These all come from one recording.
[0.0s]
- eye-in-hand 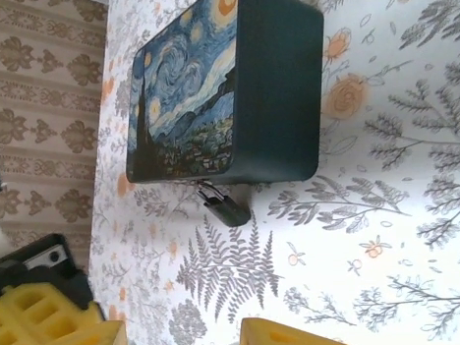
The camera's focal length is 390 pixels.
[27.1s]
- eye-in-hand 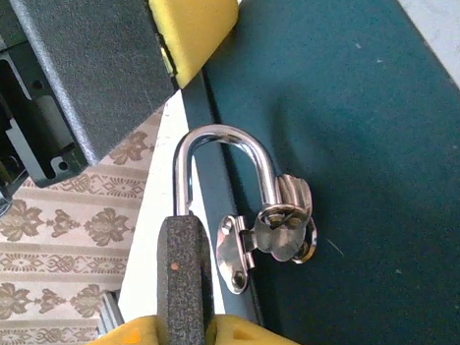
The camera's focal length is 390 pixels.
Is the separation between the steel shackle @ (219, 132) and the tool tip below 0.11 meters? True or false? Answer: True
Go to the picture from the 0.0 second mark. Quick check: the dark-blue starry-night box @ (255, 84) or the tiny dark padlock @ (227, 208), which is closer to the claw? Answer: The dark-blue starry-night box
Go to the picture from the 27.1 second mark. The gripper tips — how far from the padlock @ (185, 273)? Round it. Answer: Roughly 0.02 meters
